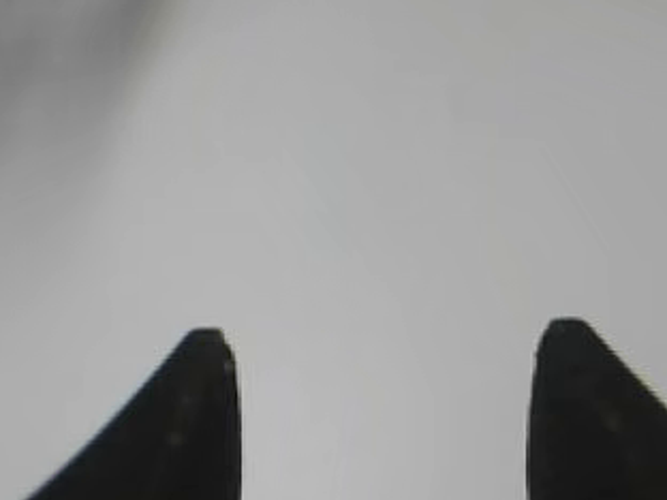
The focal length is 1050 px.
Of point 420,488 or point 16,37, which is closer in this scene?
point 420,488

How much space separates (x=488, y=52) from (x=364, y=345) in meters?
0.15

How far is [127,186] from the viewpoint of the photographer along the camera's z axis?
0.43 metres

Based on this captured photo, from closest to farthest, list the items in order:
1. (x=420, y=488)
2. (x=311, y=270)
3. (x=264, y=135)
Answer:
(x=420, y=488), (x=311, y=270), (x=264, y=135)

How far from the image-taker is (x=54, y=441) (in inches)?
14.81

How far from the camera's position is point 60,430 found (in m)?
0.38

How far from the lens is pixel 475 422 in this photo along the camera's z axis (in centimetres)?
35.2

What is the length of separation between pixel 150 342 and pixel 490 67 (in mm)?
180

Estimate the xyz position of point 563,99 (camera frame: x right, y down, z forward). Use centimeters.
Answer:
(9.4, -6.2, 42.1)

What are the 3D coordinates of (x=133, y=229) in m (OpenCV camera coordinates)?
(-0.079, -0.008, 0.422)

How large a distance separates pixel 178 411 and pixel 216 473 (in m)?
0.01

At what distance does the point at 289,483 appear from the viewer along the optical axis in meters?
0.35

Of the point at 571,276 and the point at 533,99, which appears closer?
the point at 571,276

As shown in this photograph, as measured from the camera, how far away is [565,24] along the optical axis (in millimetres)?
444

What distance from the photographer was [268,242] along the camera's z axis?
0.41 metres

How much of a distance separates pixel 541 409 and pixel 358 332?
267mm

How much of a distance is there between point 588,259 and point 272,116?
148 mm

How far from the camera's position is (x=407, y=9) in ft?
1.52

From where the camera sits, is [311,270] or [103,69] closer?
[311,270]

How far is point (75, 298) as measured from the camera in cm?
40.8

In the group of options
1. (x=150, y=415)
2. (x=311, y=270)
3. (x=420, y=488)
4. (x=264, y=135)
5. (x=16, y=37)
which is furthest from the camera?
(x=16, y=37)

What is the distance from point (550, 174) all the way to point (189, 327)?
14.9 cm

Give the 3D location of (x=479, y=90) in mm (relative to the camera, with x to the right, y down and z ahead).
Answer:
(61, -66, 431)
